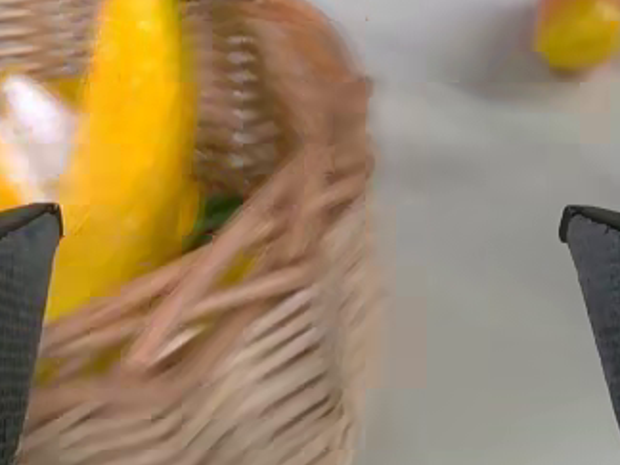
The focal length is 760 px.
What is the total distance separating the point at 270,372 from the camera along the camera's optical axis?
0.14m

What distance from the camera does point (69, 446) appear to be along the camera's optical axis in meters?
0.12

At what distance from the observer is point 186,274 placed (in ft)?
0.40

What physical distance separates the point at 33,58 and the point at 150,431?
177 millimetres

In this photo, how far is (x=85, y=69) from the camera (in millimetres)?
260

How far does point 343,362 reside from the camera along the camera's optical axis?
166mm

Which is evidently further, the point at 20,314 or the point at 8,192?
the point at 8,192

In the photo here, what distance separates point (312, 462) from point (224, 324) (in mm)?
58

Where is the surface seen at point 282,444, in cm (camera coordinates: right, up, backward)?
(-0.6, -4.3, -15.6)

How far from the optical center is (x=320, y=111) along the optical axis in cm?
16.4

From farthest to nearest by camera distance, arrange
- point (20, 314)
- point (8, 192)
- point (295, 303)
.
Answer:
point (8, 192)
point (295, 303)
point (20, 314)

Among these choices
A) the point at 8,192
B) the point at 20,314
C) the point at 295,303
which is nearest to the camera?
the point at 20,314

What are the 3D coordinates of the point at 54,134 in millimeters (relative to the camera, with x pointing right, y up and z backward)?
(-76, 29, -219)

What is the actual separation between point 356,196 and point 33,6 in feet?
0.52

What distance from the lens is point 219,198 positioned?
257 mm

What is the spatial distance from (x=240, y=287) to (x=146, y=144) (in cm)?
8.6

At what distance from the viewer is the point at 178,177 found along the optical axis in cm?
20.7

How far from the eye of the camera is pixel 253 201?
13.4 cm

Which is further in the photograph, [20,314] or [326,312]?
[326,312]

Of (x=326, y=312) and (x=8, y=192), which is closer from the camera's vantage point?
(x=326, y=312)

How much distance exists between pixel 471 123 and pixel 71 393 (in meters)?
0.26

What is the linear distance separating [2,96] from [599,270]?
193 mm

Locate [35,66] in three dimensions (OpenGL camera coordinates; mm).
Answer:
(-97, 59, -258)
